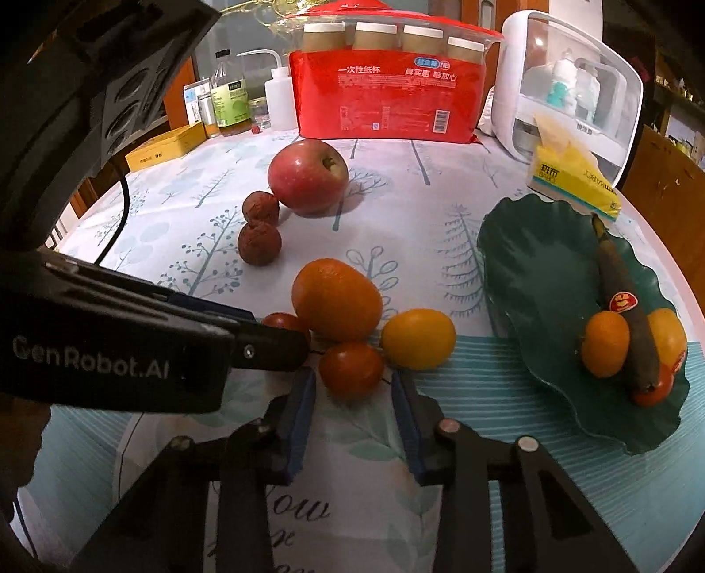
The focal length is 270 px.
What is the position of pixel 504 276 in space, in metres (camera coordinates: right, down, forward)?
(0.098, -0.008, 0.155)

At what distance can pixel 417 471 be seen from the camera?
65 millimetres

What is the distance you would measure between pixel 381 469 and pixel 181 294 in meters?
0.126

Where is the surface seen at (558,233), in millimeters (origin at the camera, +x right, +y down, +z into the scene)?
(195, -54, 199)

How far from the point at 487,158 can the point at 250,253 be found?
360mm

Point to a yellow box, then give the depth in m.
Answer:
(166, 144), 0.389 m

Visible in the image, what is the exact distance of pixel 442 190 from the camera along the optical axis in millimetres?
258

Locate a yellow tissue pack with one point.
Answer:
(573, 176)

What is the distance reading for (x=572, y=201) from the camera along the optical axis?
0.247 m

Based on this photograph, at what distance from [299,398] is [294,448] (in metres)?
0.023

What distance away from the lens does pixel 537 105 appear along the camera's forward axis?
9.97 inches

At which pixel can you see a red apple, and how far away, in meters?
[308, 176], 0.188 meters

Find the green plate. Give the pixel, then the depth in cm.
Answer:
[538, 255], 18.5 cm

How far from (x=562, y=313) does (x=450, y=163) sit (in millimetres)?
244

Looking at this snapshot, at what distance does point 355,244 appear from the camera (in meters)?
0.200

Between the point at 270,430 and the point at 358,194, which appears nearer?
the point at 270,430

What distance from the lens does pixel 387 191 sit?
0.252 m

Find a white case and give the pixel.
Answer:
[569, 87]

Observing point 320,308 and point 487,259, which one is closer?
point 320,308

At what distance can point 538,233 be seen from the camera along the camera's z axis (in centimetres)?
19.8

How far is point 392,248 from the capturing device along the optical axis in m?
0.196

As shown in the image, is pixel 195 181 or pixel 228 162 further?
pixel 228 162
